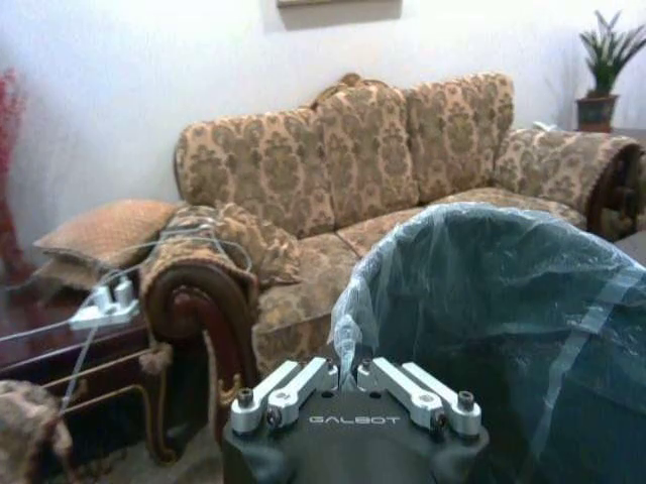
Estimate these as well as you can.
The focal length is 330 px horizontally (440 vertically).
Prompt: Distance from camera: which is greater, the spot at (169, 437) or the bin seen at (505, 334)?
(A) the bin seen at (505, 334) (B) the spot at (169, 437)
Response: B

Prompt: Distance from camera: which is greater, the side table seen at (81, 334) or the spot at (187, 30)?
(A) the spot at (187, 30) (B) the side table seen at (81, 334)
Response: A

Prompt: Distance from camera: which is greater, the spot at (37, 91) or the spot at (145, 402)?
(A) the spot at (145, 402) (B) the spot at (37, 91)
Response: B

Prompt: Distance from camera: which is greater, the spot at (432, 322) or the spot at (115, 78)?
(A) the spot at (432, 322) (B) the spot at (115, 78)
Response: B

Prompt: Tell me how far into the scene the spot at (578, 155) sits, measured from the camera.
(A) 1.66 m (B) 3.29 m
Response: A

